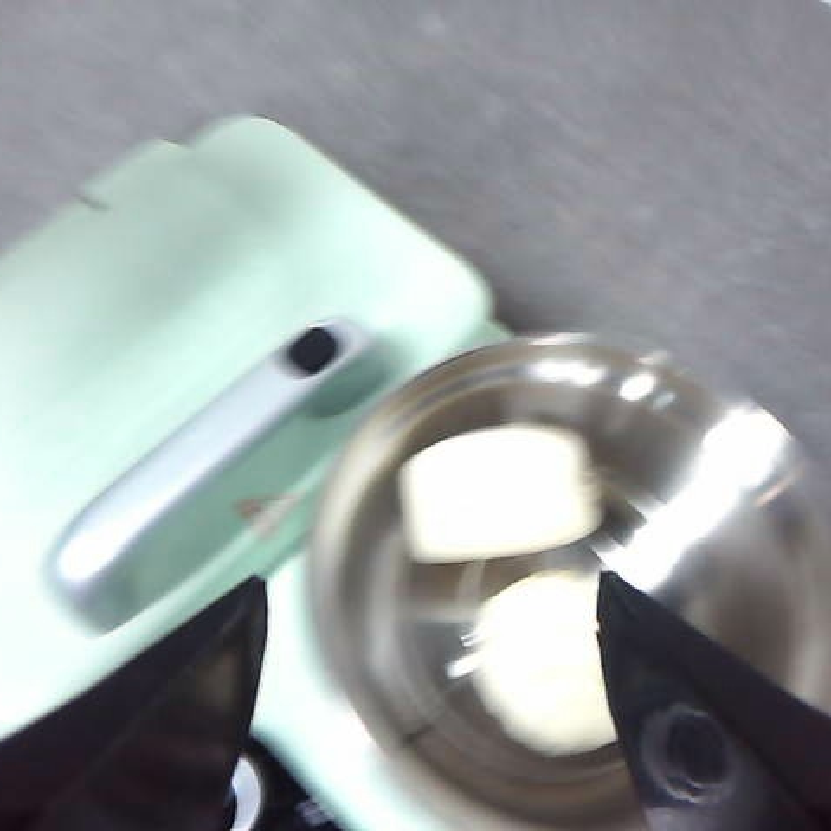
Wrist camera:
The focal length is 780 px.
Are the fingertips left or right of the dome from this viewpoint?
left

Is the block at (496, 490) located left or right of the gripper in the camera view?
right

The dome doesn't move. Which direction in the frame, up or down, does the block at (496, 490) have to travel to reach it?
down

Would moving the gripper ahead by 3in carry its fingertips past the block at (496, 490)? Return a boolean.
false

